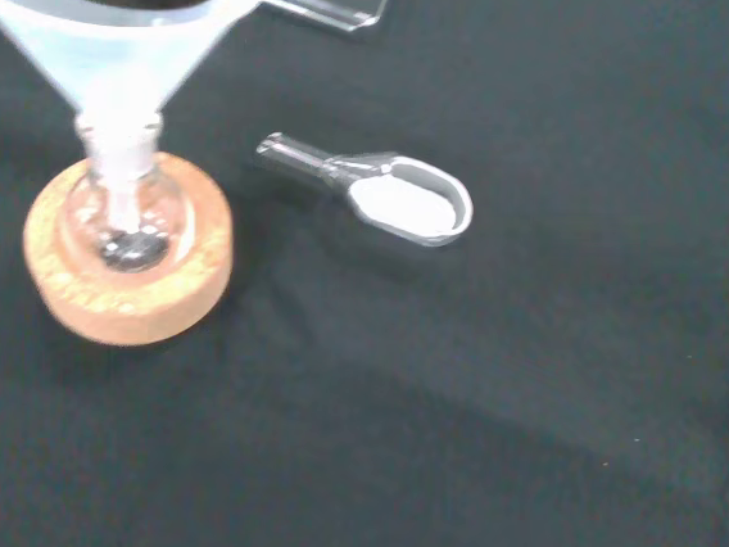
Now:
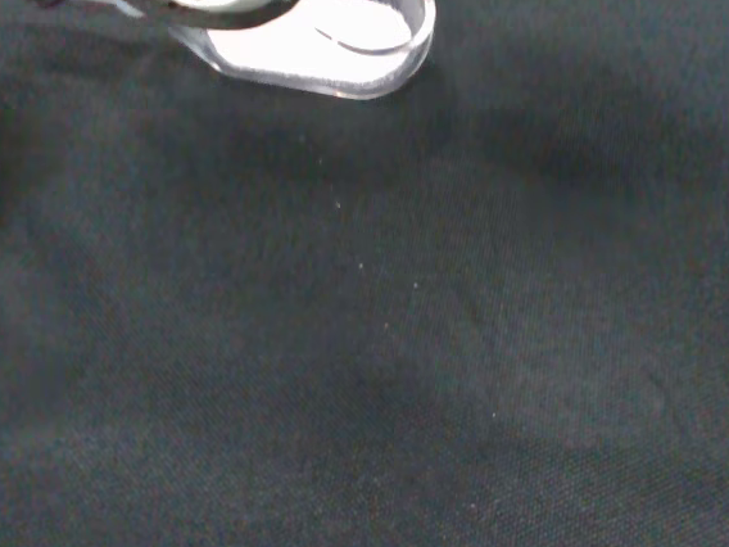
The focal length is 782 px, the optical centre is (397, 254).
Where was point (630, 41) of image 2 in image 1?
[549, 237]
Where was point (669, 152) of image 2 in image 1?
[557, 297]
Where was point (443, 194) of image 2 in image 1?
[457, 299]
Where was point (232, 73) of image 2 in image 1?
[365, 221]
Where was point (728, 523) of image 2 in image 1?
[555, 456]
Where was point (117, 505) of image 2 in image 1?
[317, 414]
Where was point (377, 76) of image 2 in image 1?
[433, 236]
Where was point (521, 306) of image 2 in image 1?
[486, 357]
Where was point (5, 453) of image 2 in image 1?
[268, 386]
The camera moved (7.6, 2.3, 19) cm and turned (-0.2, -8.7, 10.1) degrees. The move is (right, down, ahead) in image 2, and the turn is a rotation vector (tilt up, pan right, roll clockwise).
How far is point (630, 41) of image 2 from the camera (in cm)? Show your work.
In image 1: (549, 237)
Lens distortion: small
Corrected for the turn = (549, 237) rotated by (0.2, 8.7, -10.1) degrees = (670, 195)
Parallax in y = 195 − 41 = 154 px
Pixels from centre = 195 − 254 = -59 px
Depth = (focal length × move down − pixels from centre × move ahead) / parallax = (782 × 2.3 − (-59) × 19) / 154 = (1798.6 − (-1121)) / 154 = 2919.6 / 154 = 19.0 cm
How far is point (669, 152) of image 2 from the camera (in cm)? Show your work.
In image 1: (557, 297)
Lens distortion: small
Corrected for the turn = (557, 297) rotated by (0.2, 8.7, -10.1) degrees = (690, 255)
Parallax in y = 255 − 152 = 103 px
Pixels from centre = 255 − 254 = 1 px
Depth = (focal length × move down − pixels from centre × move ahead) / parallax = (782 × 2.3 − 1 × 19) / 103 = (1798.6 − 19) / 103 = 1779.6 / 103 = 17.3 cm
